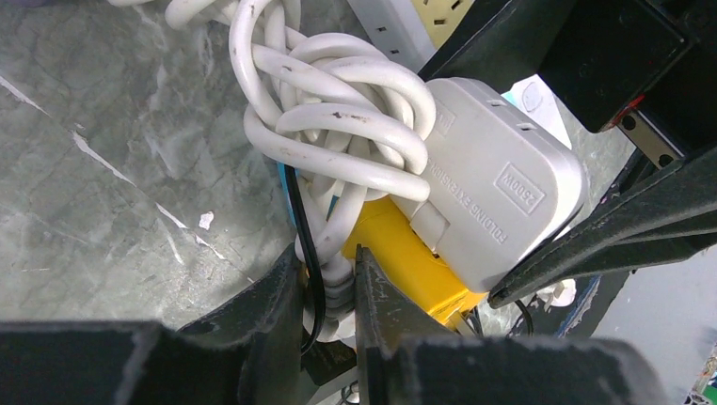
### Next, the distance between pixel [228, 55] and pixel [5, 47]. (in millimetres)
78 mm

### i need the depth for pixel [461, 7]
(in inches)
8.1 in

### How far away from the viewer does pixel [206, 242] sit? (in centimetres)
19.2 cm

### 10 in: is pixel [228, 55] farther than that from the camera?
no

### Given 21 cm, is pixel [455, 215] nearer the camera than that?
yes

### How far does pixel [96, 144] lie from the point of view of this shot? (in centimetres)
16.0 cm

